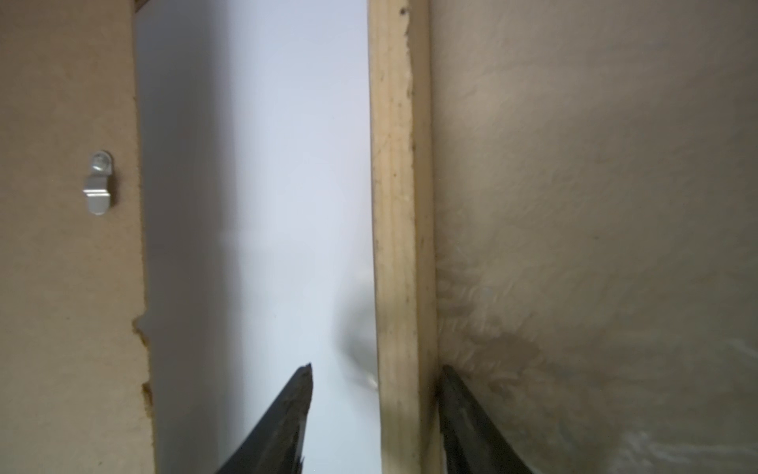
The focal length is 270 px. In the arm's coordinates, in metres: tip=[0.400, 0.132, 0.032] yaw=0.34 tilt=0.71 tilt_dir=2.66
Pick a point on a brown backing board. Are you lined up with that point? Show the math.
Brown backing board: pixel (61, 246)
Spot straight below the gripper: (389, 370)
Error right in the picture ≈ -0.090 m
Error up in the picture ≈ 0.048 m
Picture right, in the arm's axes = (cos(yaw), sin(yaw)) = (cos(0.34), sin(0.34)) = (0.943, 0.333)
Picture up, in the arm's axes = (-sin(yaw), cos(yaw)) = (-0.333, 0.943)
Move = error right · picture right + error up · picture up = -0.090 · (0.943, 0.333) + 0.048 · (-0.333, 0.943) = (-0.101, 0.015) m
Target = tip + move = (0.400, 0.132) + (-0.101, 0.015) = (0.299, 0.147) m
Distance to move = √((-0.101)² + 0.015²) = 0.102 m
Lined up (within 0.02 m)? 0.102 ≥ 0.02, so no
